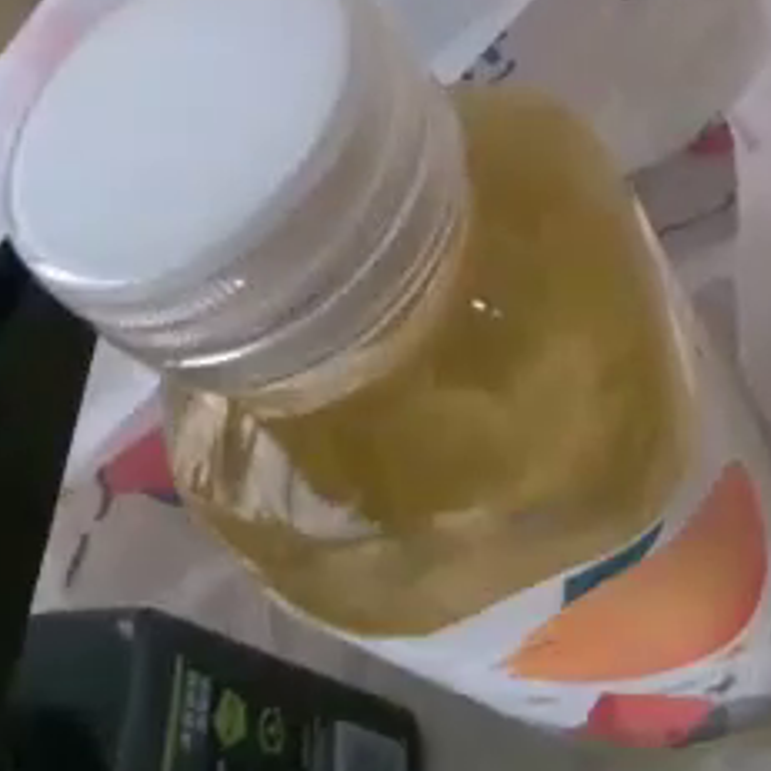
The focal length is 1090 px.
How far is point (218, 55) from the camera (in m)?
0.10
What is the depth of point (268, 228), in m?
0.09
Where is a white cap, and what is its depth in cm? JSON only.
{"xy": [235, 168], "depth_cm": 9.4}
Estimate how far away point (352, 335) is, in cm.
10.3
